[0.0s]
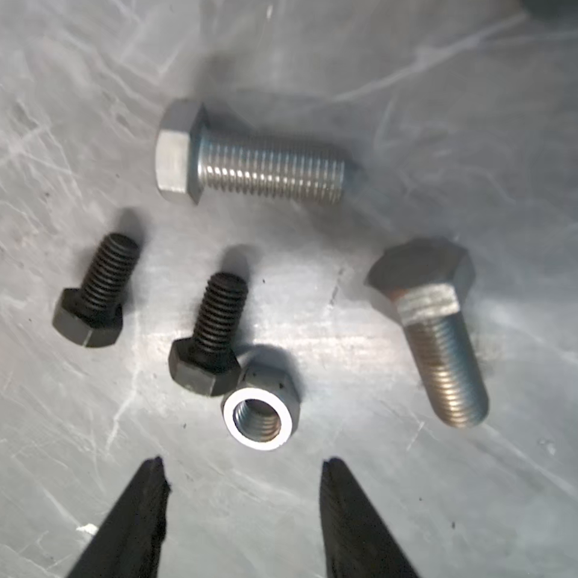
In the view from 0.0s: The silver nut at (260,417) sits 48mm from the gripper's fingertips.
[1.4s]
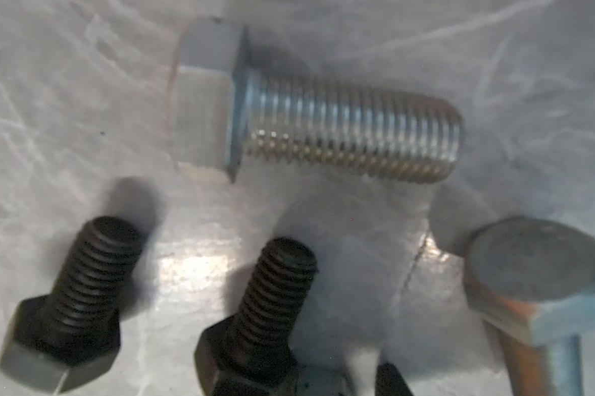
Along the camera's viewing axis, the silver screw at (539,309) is 61mm out.
